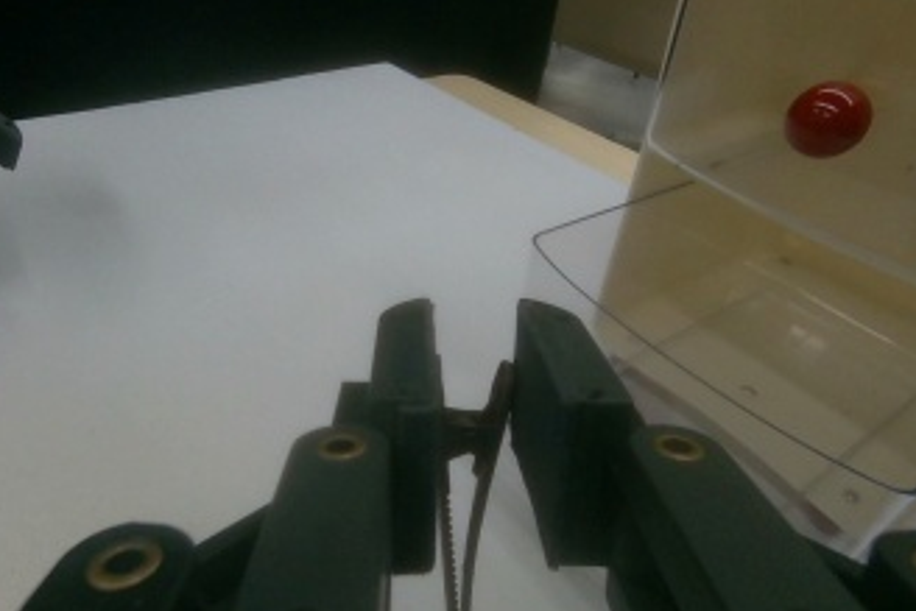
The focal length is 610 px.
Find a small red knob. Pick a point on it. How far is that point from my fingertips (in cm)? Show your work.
Where the fingertips would meet: at (465, 344), depth ≈ 11.2 cm
Small red knob: at (828, 121), depth ≈ 13.4 cm
Forward = object depth - fingertip depth = 13.4 - 11.2 = 2.2 cm
Right of the fingertips ≈ 8.2 cm
Down from the fingertips ≈ -4.8 cm
Total distance = sqrt(forward^2 + right^2 + down^2) = sqrt(2.2^2 + 8.2^2 + (-4.8)^2) = 9.8 cm
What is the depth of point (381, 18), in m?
0.938
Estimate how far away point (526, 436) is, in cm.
8.9
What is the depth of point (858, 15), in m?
0.132
